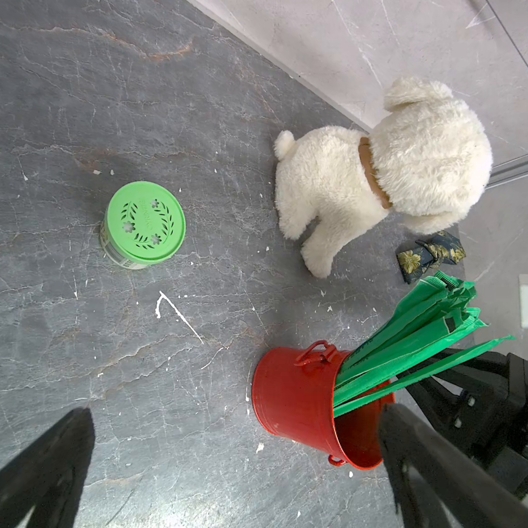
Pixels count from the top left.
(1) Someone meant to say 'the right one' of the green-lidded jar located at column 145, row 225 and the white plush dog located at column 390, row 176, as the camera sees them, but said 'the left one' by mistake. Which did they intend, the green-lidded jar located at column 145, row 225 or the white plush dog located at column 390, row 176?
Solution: the white plush dog
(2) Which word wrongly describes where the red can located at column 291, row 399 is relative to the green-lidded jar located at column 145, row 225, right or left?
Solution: left
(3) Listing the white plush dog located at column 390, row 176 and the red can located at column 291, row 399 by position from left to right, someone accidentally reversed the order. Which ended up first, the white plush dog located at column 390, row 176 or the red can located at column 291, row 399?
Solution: the white plush dog
